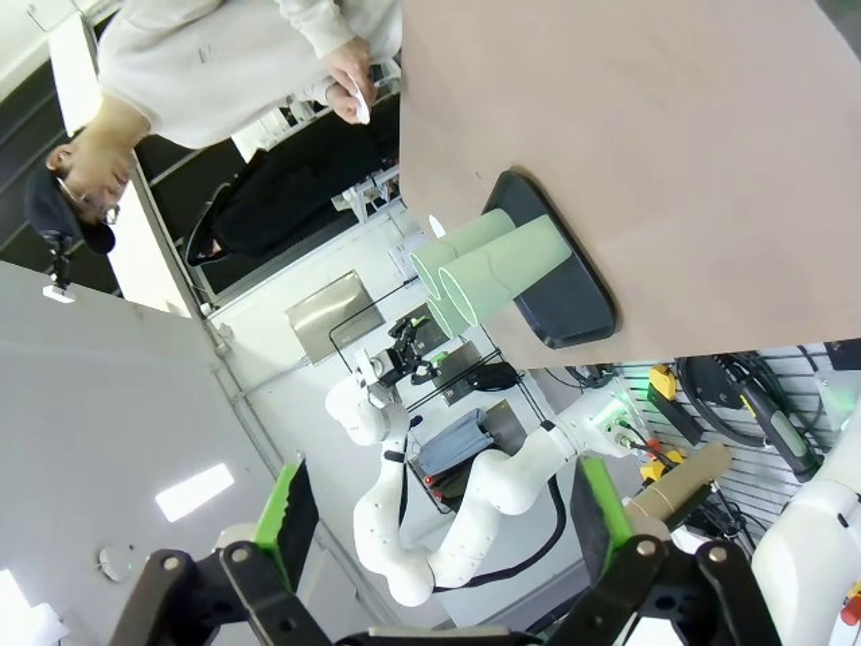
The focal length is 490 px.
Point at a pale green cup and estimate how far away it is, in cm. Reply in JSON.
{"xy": [482, 279], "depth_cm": 56.6}
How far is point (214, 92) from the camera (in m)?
0.74
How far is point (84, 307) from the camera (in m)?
2.36
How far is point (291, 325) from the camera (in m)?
4.53
